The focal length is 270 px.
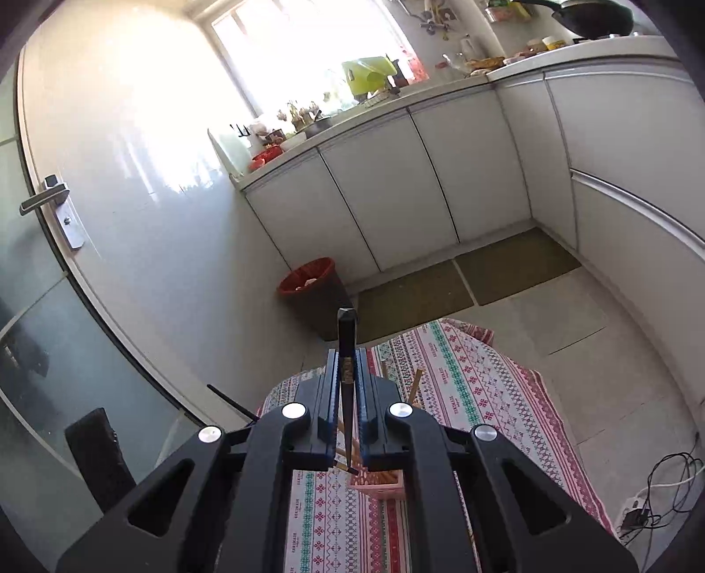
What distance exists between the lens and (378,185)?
3.493 ft

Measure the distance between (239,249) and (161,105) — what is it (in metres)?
0.721

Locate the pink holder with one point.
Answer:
(381, 483)

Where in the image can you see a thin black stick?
[228, 400]

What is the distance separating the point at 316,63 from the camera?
4.020ft

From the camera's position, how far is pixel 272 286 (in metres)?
1.137

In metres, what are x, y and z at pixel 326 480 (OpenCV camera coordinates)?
(-0.038, 0.337, 0.400)

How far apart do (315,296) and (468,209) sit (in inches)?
29.91

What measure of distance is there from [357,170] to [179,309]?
83.6cm

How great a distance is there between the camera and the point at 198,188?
847 mm

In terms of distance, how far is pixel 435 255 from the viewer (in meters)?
1.231

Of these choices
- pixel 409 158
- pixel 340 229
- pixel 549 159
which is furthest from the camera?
pixel 340 229

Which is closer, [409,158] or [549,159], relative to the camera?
[549,159]

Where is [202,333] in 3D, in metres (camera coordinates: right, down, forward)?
(-0.421, 0.121, 0.699)

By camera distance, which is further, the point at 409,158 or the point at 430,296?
the point at 430,296

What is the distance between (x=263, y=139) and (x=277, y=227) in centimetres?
72.5

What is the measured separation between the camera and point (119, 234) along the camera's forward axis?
1.619ft

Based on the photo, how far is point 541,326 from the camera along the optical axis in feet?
2.322

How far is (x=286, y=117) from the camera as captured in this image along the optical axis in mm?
1411
